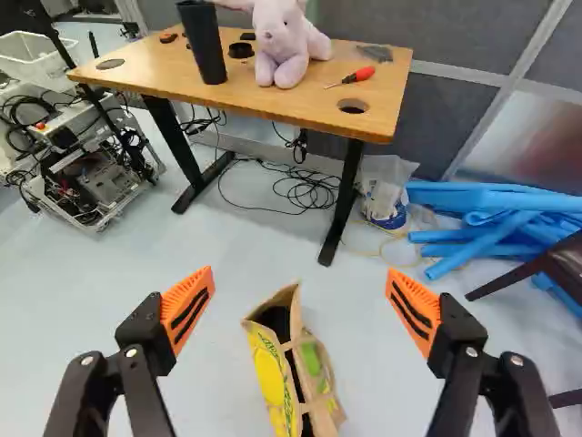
does the red-handled screwdriver seen at (356, 75) sit closer to the lens than the black cup seen at (202, 44) does
Write 1 for yes and 0 for no.
Answer: 0
How far away does the pink plush toy seen at (279, 41) sit from the point where this was shot? Roughly is fine.
Answer: The distance between the lens and the pink plush toy seen at (279, 41) is 21 in.
How far away from the viewer does the wooden table seen at (155, 75) sit? Roughly is fine.
Answer: The wooden table seen at (155, 75) is at a depth of 24 in.
Say whether the point at (265, 403) sits closer to the lens than the point at (304, 34) does. Write 1 for yes and 0 for no.
Answer: 0
Of the point at (188, 238) and the point at (278, 157), which lies nearer to the camera?
Answer: Comparing the point at (188, 238) and the point at (278, 157), the smaller distance from the camera belongs to the point at (188, 238).
how much further is the point at (110, 238) than the point at (170, 42) from the cam
Roughly is fine.
Answer: Relative to the point at (170, 42), the point at (110, 238) is further back by 13 in.
How distant is the pink plush toy seen at (279, 41) from the point at (263, 215)? Roughly is fine.
Answer: The distance separating the point at (263, 215) and the pink plush toy seen at (279, 41) is roughly 31 in.
